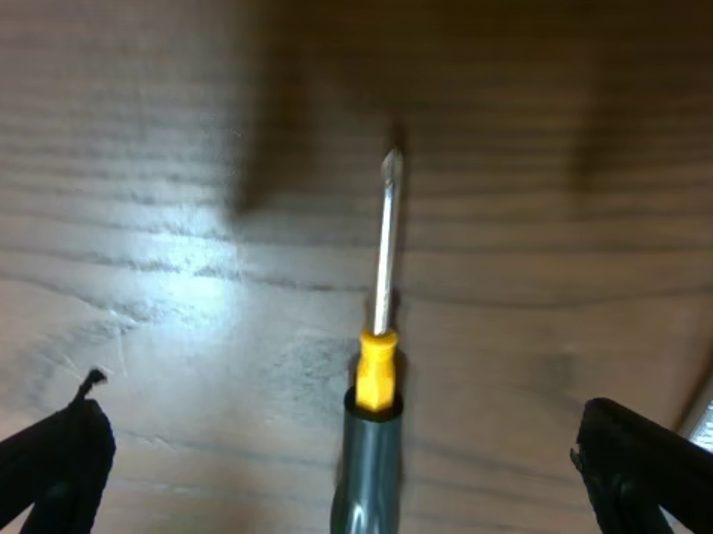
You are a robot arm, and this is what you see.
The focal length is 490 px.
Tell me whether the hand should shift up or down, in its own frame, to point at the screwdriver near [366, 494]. It's down in the gripper's frame.
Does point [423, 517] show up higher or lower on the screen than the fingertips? Point [423, 517] is lower in the picture.
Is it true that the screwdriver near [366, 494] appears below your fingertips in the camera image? Yes.
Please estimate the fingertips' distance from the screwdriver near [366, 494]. Close to 0.067 metres.
